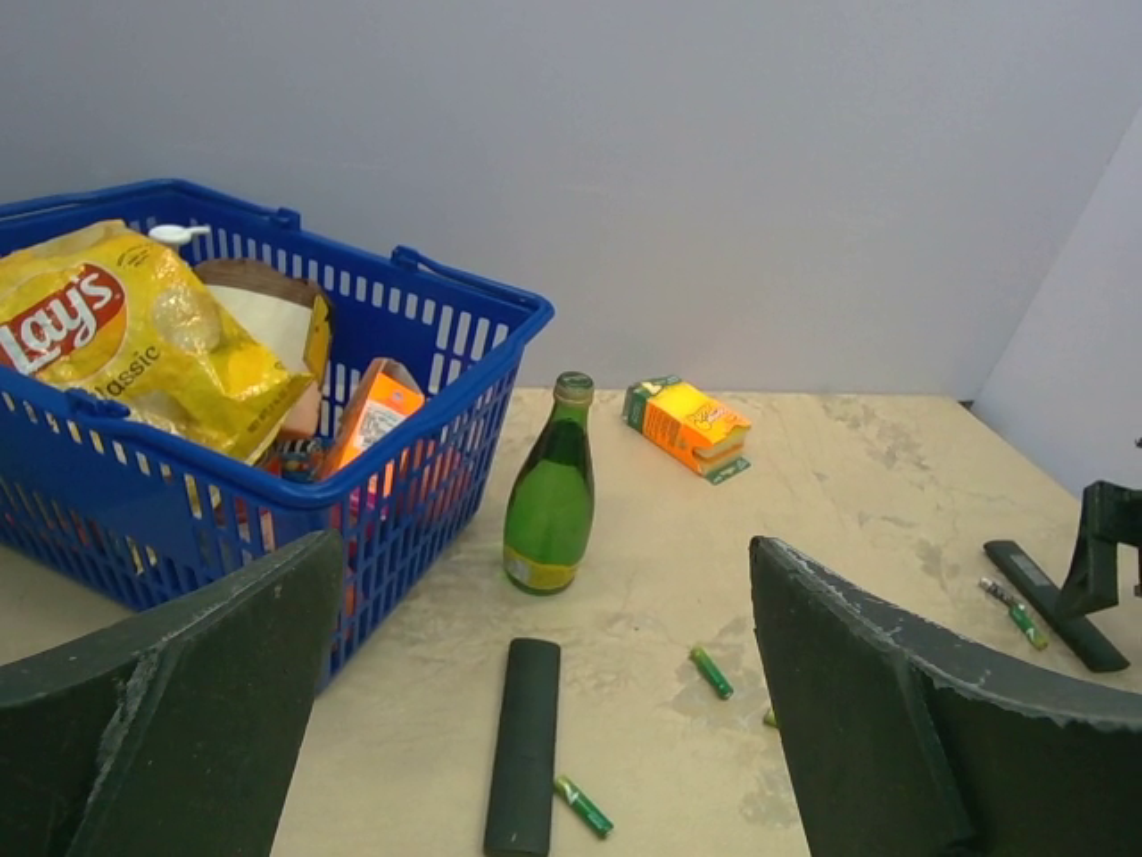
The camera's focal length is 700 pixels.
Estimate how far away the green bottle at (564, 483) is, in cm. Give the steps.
Actual size ≈ 5.6 cm
Opposite edges: (519, 477), (593, 488)
Size in the image = sqrt((593 - 519)^2 + (488 - 477)^2) = 75 px
Distance = focal length * actual size / size in the image = 700 * 5.6 / 75 = 52.3 cm
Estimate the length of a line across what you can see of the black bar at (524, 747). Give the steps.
Actual size ≈ 3.6 cm
Opposite edges: (496, 746), (553, 750)
Size in the image = sqrt((553 - 496)^2 + (750 - 746)^2) = 57 px
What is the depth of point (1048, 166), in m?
0.834
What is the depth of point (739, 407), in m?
0.879
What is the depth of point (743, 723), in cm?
49.4
